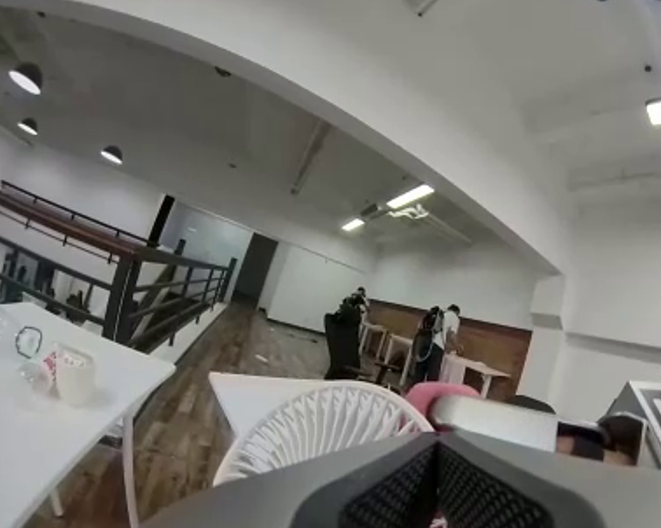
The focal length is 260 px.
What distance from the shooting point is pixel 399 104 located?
1639mm

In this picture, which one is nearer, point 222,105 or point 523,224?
point 523,224

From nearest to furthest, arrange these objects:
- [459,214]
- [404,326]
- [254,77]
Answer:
1. [254,77]
2. [459,214]
3. [404,326]

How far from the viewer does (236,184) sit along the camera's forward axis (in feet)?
19.64

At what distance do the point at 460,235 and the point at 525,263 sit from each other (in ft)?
4.18

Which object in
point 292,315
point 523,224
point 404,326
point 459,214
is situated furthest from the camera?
point 292,315

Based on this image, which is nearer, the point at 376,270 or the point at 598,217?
the point at 598,217

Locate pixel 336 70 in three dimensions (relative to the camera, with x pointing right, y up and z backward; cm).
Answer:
(-4.2, 120.1, -153.2)

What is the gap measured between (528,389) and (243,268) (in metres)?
6.04

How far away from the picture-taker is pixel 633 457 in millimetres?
51

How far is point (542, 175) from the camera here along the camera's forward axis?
2035 millimetres

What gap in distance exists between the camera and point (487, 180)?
71.83 inches

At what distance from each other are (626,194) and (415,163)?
8.129 ft

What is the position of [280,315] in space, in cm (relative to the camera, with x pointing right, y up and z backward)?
(-108.5, -107.1, -578.7)

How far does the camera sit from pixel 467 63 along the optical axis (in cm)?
179.1

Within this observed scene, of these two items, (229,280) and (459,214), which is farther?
(229,280)

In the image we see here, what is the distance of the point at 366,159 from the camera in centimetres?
421.6

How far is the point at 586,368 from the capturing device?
165.3cm

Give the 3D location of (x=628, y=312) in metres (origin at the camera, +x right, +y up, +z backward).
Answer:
(2.684, -0.379, -1.361)

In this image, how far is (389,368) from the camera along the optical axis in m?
2.37

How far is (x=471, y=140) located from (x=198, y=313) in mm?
4117

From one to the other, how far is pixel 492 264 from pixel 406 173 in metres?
2.02

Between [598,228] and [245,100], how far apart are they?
5.08 metres
